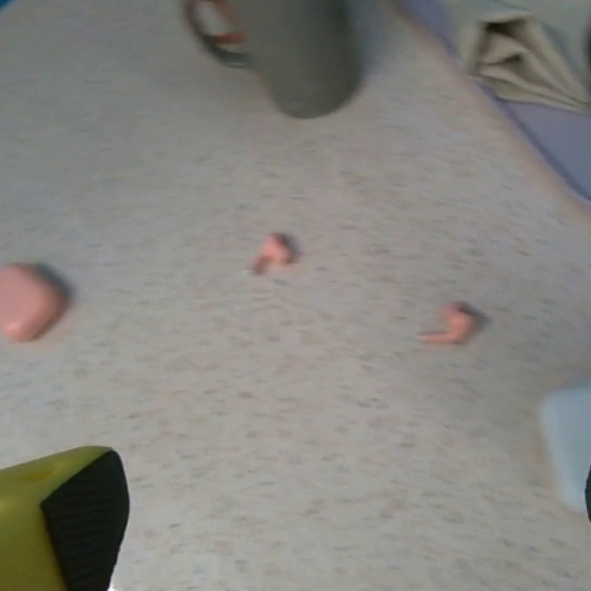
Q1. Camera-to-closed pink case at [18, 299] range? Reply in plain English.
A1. The depth is 14.0 inches.

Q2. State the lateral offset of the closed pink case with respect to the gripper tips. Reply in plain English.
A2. Estimate: 8.8 inches left.

